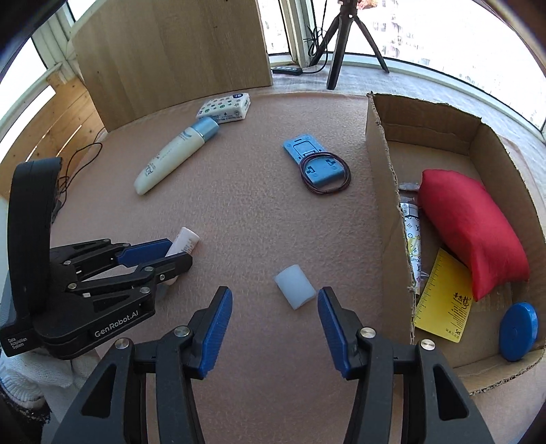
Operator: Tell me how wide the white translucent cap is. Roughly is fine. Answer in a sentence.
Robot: A grasp on the white translucent cap requires a jaw opening of about 2 centimetres.
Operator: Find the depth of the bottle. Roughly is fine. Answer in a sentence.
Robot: The z-distance from the camera to the bottle is 18 centimetres.
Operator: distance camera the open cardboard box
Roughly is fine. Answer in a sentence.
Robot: The z-distance from the camera to the open cardboard box is 14 centimetres.
